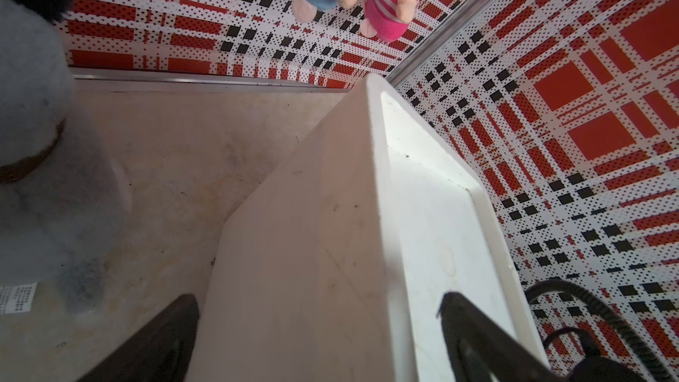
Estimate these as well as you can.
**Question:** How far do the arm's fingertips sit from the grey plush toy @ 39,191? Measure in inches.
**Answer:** 8.5

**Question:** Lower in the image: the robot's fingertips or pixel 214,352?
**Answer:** pixel 214,352

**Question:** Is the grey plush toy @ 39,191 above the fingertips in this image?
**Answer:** yes

